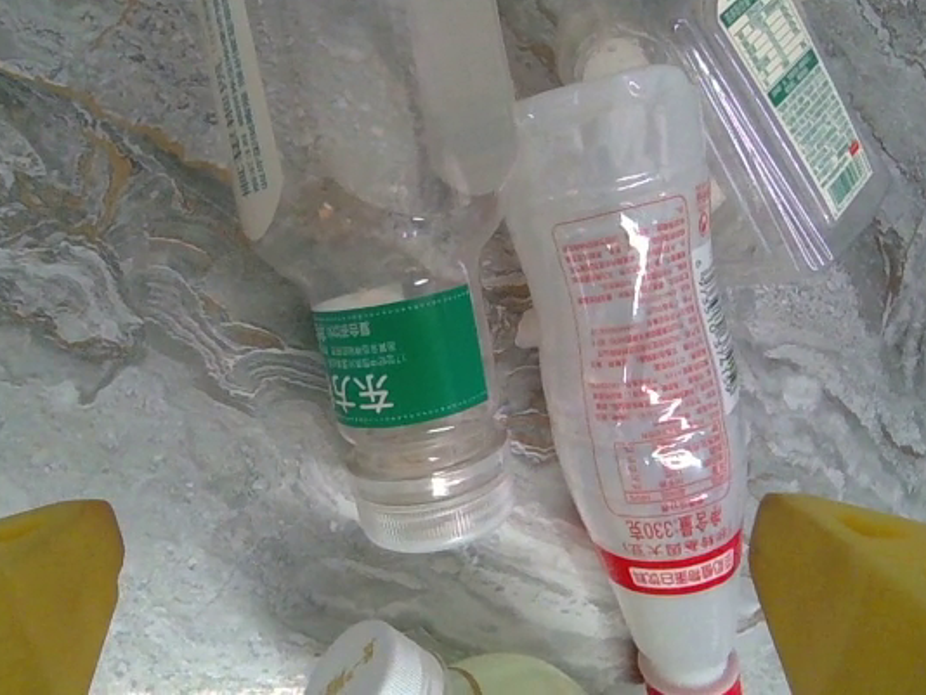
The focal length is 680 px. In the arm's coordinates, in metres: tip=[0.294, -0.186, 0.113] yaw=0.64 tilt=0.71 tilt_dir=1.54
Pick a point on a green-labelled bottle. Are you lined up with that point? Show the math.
Green-labelled bottle: pixel (406, 392)
Going straight down, the gripper lands at: (258, 441)
Gap right in the picture ≈ 0.021 m
Gap up in the picture ≈ 0.015 m
Picture right, in the arm's axes = (cos(yaw), sin(yaw)) = (cos(0.64), sin(0.64)) = (0.802, 0.597)
Picture up, in the arm's axes = (-sin(yaw), cos(yaw)) = (-0.597, 0.802)
Move = gap right × picture right + gap up × picture up = 0.021 × (0.802, 0.597) + 0.015 × (-0.597, 0.802) = (0.008, 0.025) m
Goal = tip + move = (0.294, -0.186) + (0.008, 0.025) = (0.302, -0.161) m
Length of the move = √(0.008² + 0.025²) = 0.026 m
Lined up (within 0.02 m)? 0.026 ≥ 0.02, so no
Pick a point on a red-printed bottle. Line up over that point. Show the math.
Red-printed bottle: pixel (640, 366)
Going straight down, the gripper lands at: (258, 441)
Gap right in the picture ≈ 0.084 m
Gap up in the picture ≈ 0.020 m
Picture right, in the arm's axes = (cos(yaw), sin(yaw)) = (cos(0.64), sin(0.64)) = (0.802, 0.597)
Picture up, in the arm's axes = (-sin(yaw), cos(yaw)) = (-0.597, 0.802)
Move = gap right × picture right + gap up × picture up = 0.084 × (0.802, 0.597) + 0.020 × (-0.597, 0.802) = (0.055, 0.066) m
Goal = tip + move = (0.294, -0.186) + (0.055, 0.066) = (0.349, -0.120) m
Length of the move = √(0.055² + 0.066²) = 0.086 m
Already lined up (within 0.02 m)? 0.086 ≥ 0.02, so no
